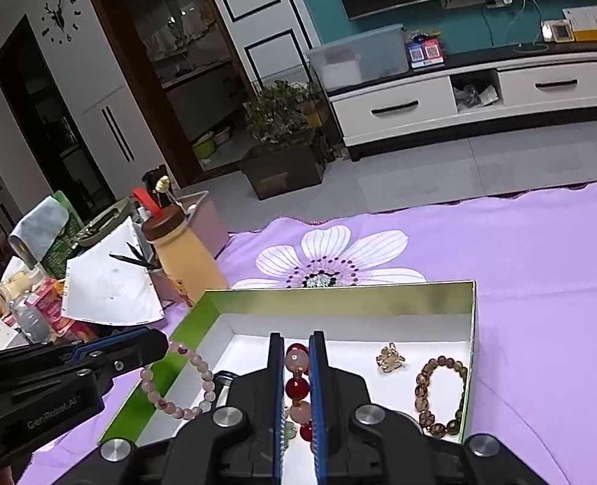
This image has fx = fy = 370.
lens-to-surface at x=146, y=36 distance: 3.47 meters
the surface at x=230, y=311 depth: 0.40 meters
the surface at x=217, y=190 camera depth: 2.40 meters
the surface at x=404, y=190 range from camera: 1.49 meters
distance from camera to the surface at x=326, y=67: 1.64 meters
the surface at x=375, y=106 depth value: 1.69 meters
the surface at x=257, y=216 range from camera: 1.82 meters
